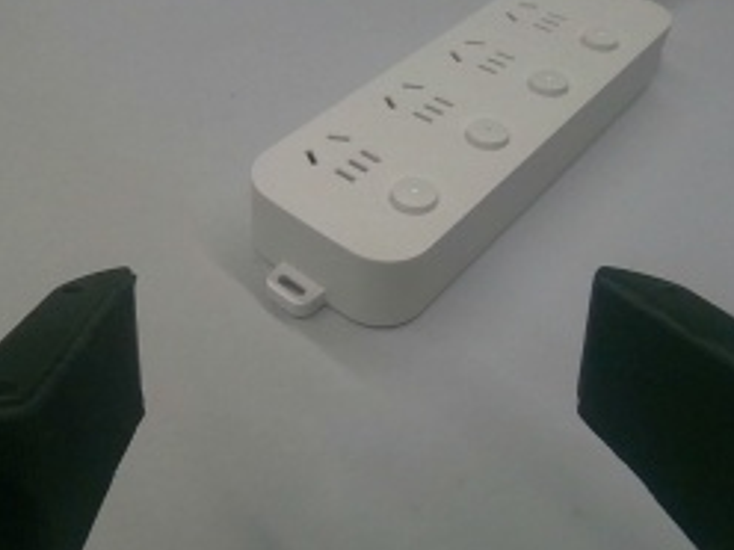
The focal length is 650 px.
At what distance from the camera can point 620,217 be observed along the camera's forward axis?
248 millimetres

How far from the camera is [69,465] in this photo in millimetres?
68

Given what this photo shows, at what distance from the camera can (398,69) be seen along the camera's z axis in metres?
0.246

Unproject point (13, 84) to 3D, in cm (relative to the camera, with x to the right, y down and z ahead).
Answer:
(-16.4, -8.9, 27.8)

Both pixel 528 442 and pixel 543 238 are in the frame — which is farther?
pixel 543 238

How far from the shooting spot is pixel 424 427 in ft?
0.608

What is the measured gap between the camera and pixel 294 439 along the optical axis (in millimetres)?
179

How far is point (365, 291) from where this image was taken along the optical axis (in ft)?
0.633

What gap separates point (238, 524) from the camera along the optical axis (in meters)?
0.162

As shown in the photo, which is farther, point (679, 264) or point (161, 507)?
point (679, 264)

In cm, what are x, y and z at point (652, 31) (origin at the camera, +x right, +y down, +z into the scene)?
(11.5, -10.0, 27.6)

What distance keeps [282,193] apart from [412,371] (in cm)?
6.7

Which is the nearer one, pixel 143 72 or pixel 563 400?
pixel 563 400

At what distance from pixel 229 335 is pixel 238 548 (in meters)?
0.065

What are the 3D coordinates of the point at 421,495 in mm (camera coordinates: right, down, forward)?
(14, 58, 172)

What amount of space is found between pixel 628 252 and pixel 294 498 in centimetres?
14.5

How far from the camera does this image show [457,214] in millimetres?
196

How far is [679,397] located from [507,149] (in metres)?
0.148

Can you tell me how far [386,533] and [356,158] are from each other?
4.45 inches

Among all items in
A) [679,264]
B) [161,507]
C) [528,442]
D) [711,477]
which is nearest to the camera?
[711,477]

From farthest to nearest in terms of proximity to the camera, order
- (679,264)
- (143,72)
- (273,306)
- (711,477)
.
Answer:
(143,72) → (679,264) → (273,306) → (711,477)

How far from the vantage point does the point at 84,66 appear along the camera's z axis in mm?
291

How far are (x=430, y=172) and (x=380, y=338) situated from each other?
0.055 meters
